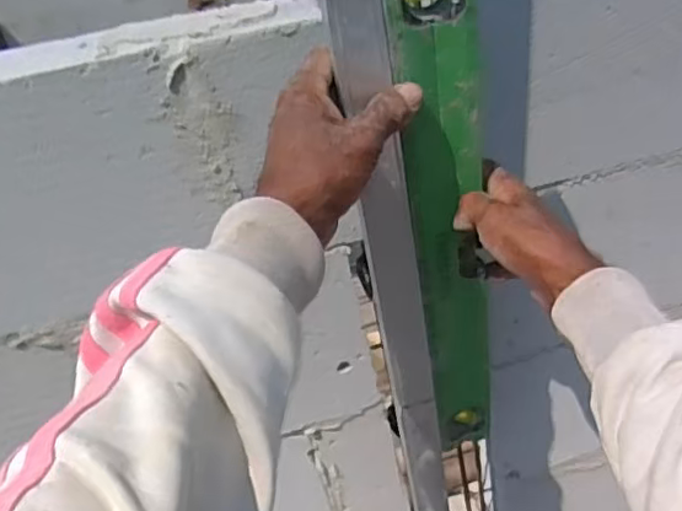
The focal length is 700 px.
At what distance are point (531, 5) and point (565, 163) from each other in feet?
0.519

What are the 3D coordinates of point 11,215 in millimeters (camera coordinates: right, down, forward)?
(-245, -31, 569)

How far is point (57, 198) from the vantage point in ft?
1.856

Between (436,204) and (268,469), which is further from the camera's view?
(436,204)

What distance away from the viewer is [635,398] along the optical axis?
0.351 meters

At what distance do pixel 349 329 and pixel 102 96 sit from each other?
30.2cm

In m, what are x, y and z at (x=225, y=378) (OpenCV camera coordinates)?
(-0.047, 0.052, 0.307)

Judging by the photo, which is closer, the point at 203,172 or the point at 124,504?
the point at 124,504

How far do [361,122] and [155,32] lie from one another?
195 mm

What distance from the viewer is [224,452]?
1.006 feet

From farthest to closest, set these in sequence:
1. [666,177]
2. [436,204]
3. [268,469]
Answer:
[666,177] > [436,204] > [268,469]

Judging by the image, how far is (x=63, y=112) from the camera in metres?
0.522

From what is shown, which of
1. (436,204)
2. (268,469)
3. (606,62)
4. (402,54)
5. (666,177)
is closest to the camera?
(268,469)

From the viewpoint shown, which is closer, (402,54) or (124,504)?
(124,504)

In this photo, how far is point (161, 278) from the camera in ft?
1.056

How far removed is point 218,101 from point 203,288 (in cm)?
24.8

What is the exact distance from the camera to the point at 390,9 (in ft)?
1.352

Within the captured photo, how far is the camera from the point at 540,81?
586 mm

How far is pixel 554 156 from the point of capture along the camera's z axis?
630 millimetres

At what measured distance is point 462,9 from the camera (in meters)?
0.421

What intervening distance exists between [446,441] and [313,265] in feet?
1.319

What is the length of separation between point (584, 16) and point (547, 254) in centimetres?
24.3

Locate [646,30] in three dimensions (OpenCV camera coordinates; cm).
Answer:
(26.5, -19.6, 57.7)
